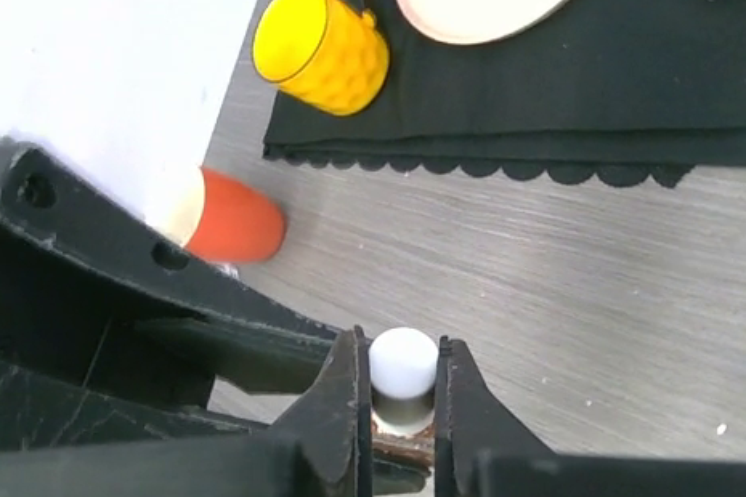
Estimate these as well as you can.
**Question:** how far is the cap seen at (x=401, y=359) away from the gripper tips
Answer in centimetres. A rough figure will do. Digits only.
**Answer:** 2

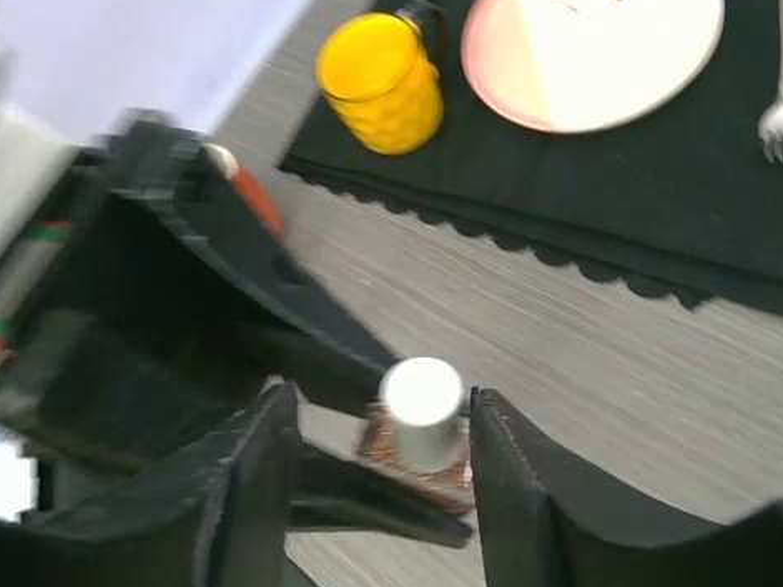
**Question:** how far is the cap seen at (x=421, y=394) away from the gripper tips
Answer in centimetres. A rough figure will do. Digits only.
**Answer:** 2

